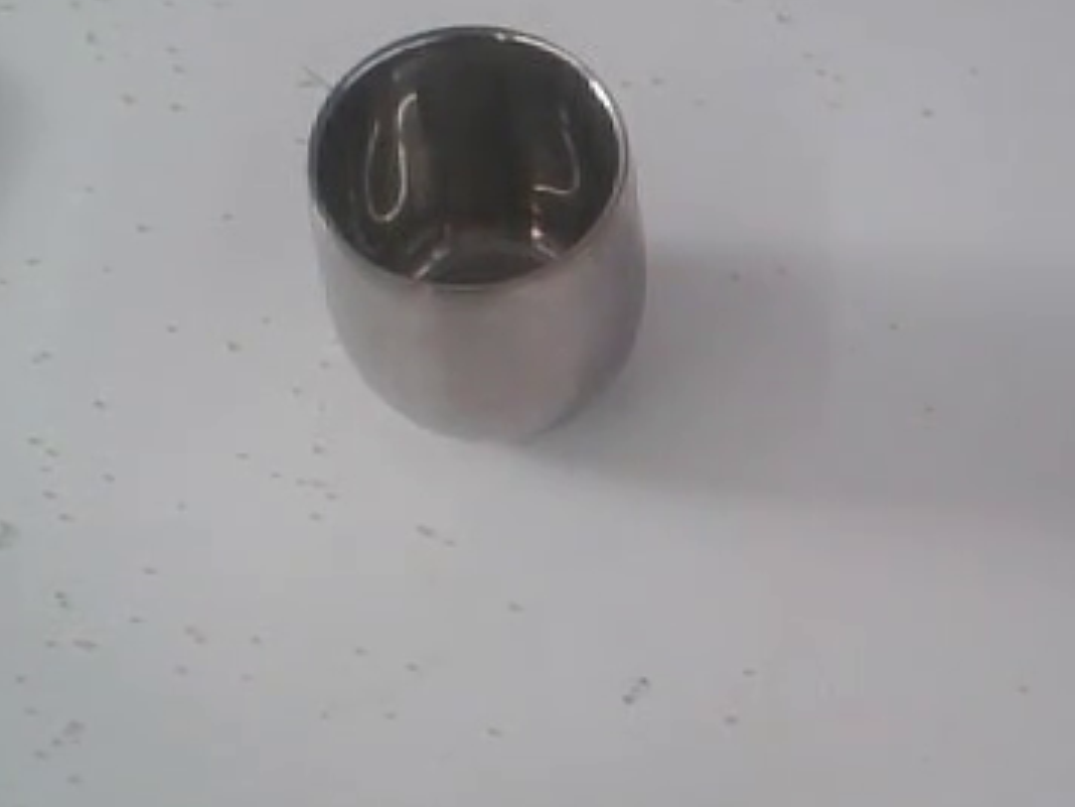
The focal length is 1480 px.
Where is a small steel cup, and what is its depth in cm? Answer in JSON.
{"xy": [475, 207], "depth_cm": 36.1}
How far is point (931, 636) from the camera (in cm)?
34.8
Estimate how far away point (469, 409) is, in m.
0.34
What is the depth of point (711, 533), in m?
0.36
